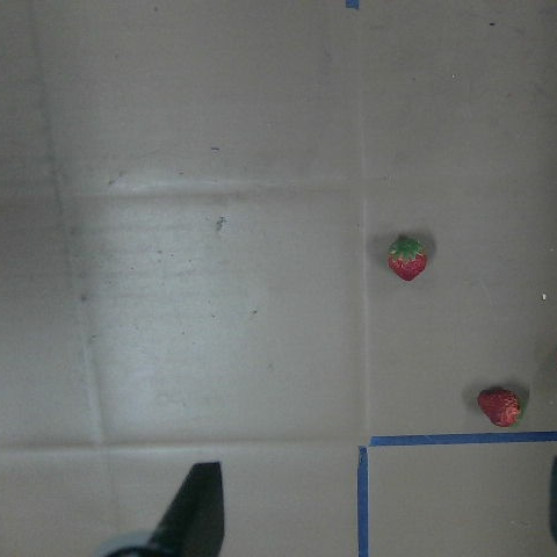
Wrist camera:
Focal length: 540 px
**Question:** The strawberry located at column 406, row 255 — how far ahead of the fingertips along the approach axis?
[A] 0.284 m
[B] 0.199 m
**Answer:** A

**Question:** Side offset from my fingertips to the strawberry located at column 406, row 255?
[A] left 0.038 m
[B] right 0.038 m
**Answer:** B

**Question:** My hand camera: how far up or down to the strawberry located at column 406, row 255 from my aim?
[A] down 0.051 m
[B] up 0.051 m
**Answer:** B

